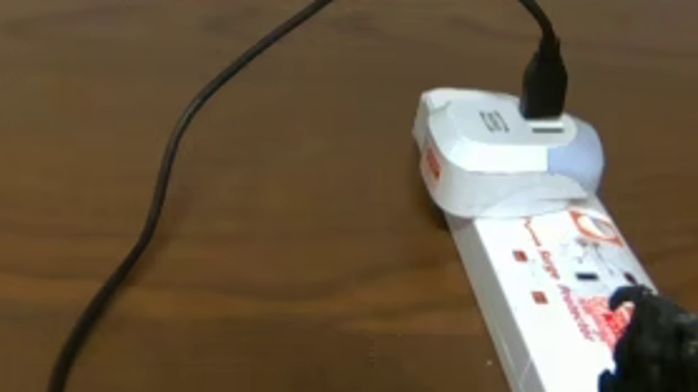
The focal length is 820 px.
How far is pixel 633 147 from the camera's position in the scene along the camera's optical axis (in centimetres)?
46.0

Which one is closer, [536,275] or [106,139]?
[536,275]

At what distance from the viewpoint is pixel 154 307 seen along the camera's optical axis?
325 millimetres

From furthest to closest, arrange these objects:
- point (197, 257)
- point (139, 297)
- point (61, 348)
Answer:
point (197, 257) → point (139, 297) → point (61, 348)

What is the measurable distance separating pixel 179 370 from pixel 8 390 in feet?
0.203

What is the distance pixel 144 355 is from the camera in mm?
306

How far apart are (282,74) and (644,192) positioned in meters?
0.197

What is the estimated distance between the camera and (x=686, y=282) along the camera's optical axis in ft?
1.249

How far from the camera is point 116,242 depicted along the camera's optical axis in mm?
351

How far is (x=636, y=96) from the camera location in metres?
0.504

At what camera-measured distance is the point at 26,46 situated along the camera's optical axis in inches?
18.71

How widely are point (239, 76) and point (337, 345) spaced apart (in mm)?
204

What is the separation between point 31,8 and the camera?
1.694ft

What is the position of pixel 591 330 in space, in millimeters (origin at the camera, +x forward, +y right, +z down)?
(313, 81, 45)

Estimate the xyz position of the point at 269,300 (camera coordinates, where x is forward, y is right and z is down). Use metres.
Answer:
(0.338, -0.033, 0.042)

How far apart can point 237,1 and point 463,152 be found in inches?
10.49

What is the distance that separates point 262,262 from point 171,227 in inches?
1.77

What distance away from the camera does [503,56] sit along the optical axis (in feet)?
1.732

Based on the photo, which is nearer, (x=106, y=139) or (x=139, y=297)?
(x=139, y=297)

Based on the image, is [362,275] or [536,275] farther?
[362,275]

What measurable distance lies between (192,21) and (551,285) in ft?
0.980

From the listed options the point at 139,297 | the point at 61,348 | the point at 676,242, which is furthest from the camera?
the point at 676,242

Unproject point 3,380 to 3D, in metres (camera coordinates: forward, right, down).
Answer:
(0.286, -0.125, 0.068)
